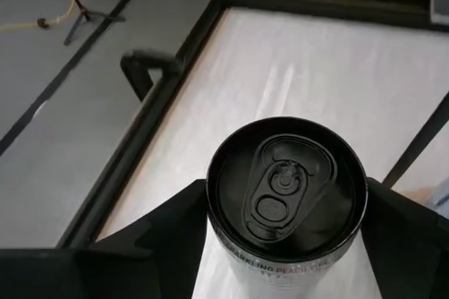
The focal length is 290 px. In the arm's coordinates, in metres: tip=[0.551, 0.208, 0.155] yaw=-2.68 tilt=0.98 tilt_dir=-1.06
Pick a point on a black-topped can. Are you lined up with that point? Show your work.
Black-topped can: at (283, 187)
Going straight down, the gripper lands at: (276, 190)
Gap right in the image ≈ 0.003 m
Gap up in the image ≈ -0.004 m
Image right, in the arm's axes = (cos(yaw), sin(yaw)) = (cos(-2.68), sin(-2.68)) = (-0.895, -0.445)
Image up, in the arm's axes = (-sin(yaw), cos(yaw)) = (0.445, -0.895)
Move = gap right · image right + gap up · image up = 0.003 · (-0.895, -0.445) + (-0.004) · (0.445, -0.895) = (-0.004, 0.002) m
Goal = tip + move = (0.551, 0.208) + (-0.004, 0.002) = (0.547, 0.210) m
Length of the move = √((-0.004)² + 0.002²) = 0.004 m
Lined up (within 0.02 m)? 0.004 < 0.02, so yes
